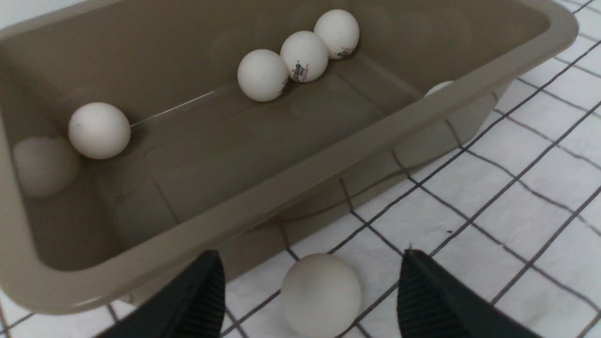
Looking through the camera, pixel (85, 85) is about 12 in away.
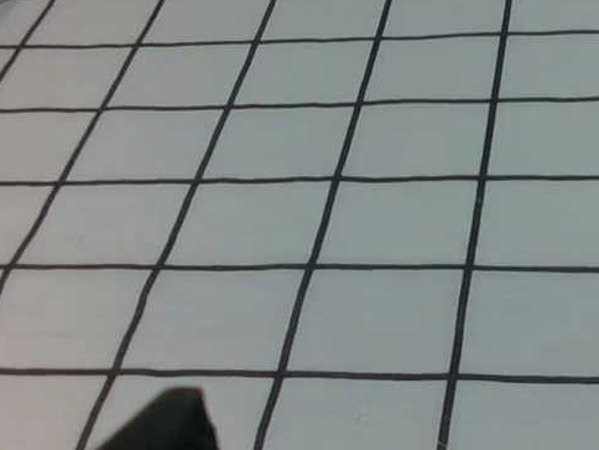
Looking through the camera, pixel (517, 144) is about 14 in away.
